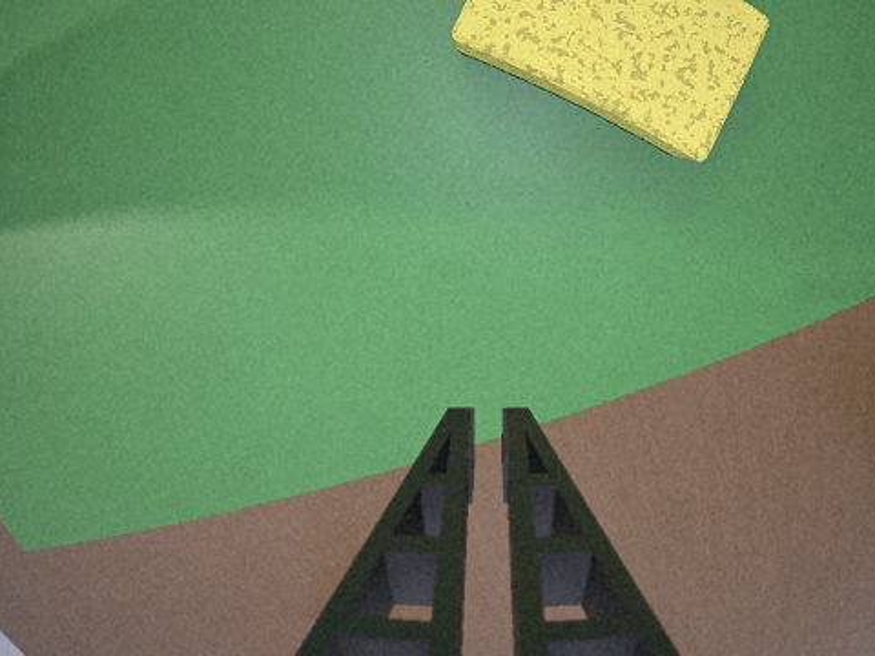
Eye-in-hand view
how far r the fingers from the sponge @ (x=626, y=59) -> 12.5cm
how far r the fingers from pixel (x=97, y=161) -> 22.8cm
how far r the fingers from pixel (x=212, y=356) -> 18.0cm
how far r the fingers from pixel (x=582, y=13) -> 13.1cm
